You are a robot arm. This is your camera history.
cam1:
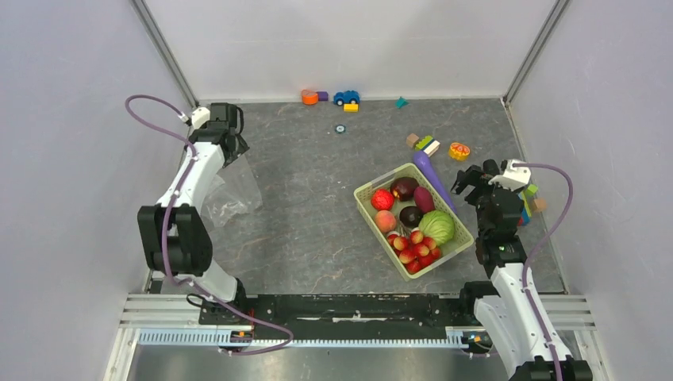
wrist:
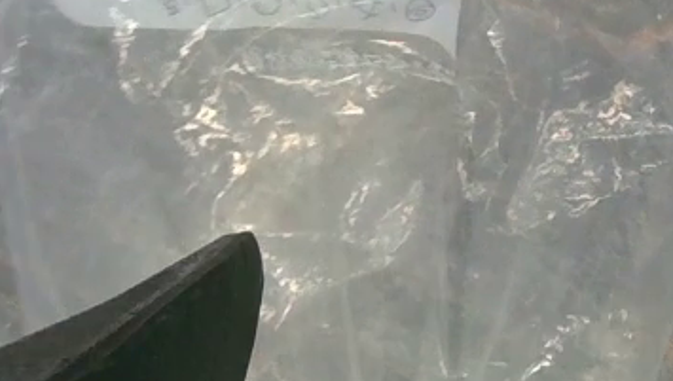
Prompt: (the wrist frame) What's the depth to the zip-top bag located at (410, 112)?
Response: around 28.7 cm

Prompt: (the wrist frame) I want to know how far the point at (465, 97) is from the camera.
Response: around 28.2 cm

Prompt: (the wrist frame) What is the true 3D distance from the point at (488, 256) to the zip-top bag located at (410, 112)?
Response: around 5.8 cm

